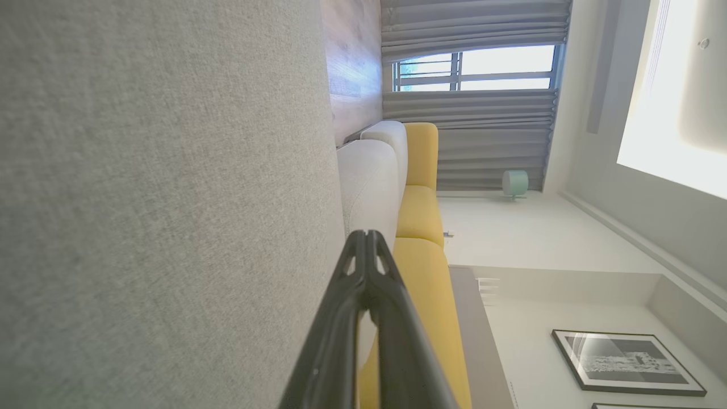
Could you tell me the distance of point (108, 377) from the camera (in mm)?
118

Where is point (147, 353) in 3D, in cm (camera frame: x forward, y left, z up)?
(13.7, 11.0, -7.0)

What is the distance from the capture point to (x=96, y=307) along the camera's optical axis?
0.375 ft

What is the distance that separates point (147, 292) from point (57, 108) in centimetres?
8.8

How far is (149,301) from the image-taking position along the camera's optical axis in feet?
0.447

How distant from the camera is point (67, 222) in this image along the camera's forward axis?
4.08 inches

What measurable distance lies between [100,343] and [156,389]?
0.151 ft

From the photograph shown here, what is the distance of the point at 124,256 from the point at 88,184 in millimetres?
35

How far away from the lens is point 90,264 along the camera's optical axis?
4.37 inches

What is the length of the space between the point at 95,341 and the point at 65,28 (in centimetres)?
12.9

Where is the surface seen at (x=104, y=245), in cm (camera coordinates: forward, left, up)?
(11.6, 11.2, -1.2)

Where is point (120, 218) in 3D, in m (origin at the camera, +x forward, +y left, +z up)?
(0.121, 0.109, -0.001)

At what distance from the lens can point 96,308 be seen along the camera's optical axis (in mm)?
114

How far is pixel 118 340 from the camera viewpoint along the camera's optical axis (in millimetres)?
123

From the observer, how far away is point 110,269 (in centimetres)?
11.9

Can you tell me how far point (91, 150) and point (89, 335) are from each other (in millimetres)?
78

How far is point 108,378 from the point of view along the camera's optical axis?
0.388ft
